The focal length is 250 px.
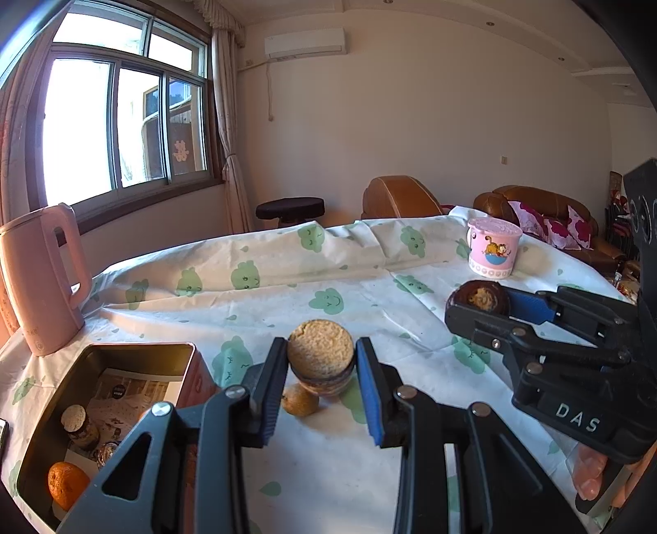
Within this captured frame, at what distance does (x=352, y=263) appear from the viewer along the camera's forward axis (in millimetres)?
383

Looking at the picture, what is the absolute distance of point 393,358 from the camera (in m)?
0.22

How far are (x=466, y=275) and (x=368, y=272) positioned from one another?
0.543 feet

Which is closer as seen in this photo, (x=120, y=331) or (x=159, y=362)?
(x=159, y=362)

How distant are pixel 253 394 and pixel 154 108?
2.02 m

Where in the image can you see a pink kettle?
[41, 279]

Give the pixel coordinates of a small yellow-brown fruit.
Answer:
(300, 399)

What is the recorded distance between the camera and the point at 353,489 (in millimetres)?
115

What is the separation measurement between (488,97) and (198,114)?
2.88 meters

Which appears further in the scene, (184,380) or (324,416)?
(324,416)

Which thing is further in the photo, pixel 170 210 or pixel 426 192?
pixel 170 210

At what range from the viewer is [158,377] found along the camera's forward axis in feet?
0.65

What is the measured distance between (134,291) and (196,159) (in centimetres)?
203.5

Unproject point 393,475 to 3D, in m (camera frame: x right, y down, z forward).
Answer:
(0.046, 0.125, 0.121)

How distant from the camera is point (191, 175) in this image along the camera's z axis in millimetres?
1712

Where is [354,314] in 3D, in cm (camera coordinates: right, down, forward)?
(3.8, 3.9, 28.8)

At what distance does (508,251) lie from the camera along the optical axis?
31.8 centimetres

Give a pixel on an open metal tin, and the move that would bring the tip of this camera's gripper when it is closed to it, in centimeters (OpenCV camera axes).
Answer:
(136, 353), offset (-17.6, 3.4, 5.4)

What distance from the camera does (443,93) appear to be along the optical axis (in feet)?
5.75

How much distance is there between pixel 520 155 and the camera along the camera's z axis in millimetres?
1869
